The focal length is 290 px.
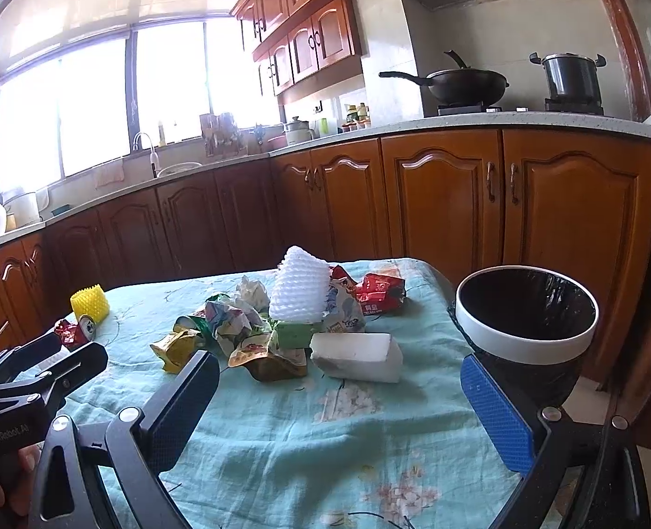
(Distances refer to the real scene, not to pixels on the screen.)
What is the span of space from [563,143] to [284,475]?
0.82 metres

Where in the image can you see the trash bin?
(525, 337)

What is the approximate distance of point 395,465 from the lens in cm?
17.2

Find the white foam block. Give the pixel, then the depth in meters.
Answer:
[356,356], 0.239 meters

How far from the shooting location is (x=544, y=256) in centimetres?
62.4

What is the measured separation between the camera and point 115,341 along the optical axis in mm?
392

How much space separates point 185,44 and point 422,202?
234.2 centimetres

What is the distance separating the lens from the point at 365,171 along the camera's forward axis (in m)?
1.08

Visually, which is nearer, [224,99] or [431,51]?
[431,51]

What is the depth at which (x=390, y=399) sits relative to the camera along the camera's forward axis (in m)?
0.23

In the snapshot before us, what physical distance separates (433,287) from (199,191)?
1452 mm

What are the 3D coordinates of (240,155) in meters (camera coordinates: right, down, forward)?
(-0.614, -0.775, 1.896)

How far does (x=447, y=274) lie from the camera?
36.71 inches

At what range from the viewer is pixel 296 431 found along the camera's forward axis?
0.21 metres

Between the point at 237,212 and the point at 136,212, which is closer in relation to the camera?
the point at 136,212

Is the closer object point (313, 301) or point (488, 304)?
point (313, 301)

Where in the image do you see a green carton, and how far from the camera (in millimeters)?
(293, 334), 315 millimeters

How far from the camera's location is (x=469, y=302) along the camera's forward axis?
36.7cm

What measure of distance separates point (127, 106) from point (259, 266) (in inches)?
64.90

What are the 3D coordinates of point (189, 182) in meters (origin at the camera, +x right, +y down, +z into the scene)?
(-0.764, -0.460, 1.443)

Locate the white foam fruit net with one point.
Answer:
[300,295]
